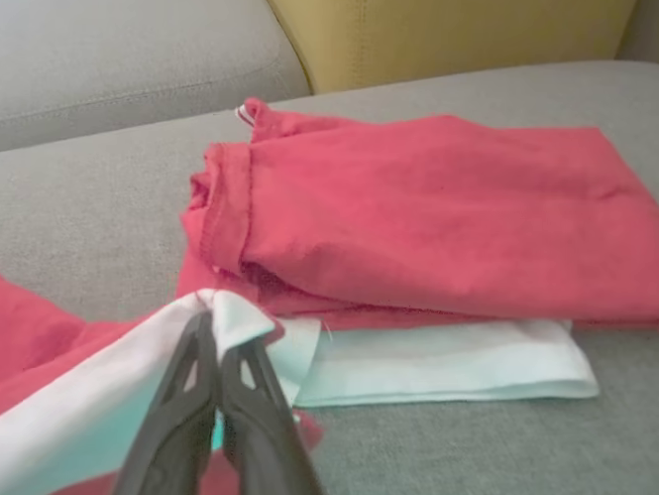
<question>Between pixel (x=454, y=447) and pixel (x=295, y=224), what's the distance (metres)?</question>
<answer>Somewhere around 0.098 m.</answer>
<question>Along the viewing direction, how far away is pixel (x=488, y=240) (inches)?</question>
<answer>8.5 in or so.</answer>
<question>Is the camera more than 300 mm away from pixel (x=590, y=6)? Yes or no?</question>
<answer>Yes.</answer>
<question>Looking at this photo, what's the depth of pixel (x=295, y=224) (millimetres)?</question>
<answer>I'd say 191 mm.</answer>
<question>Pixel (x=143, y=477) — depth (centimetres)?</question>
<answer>It's roughly 6.1 cm from the lens.</answer>
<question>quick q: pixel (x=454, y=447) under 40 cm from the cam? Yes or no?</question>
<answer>Yes.</answer>
